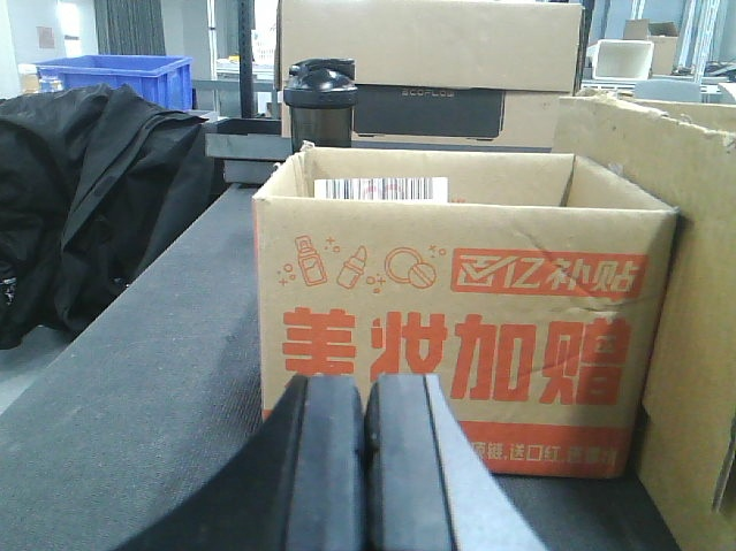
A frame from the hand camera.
- The shaker bottle is how far from the camera? Answer in inches.
- 27.2 inches
- Point to the black jacket, then give the depth in inches.
- (x=80, y=207), 38.7 inches
- Do you see a printed carton anywhere?
- Yes
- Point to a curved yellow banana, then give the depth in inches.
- The camera can't see the curved yellow banana from here.
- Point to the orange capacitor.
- I can't find the orange capacitor in this picture.
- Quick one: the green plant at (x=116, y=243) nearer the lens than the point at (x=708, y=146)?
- No green plant in view, so I can't say.
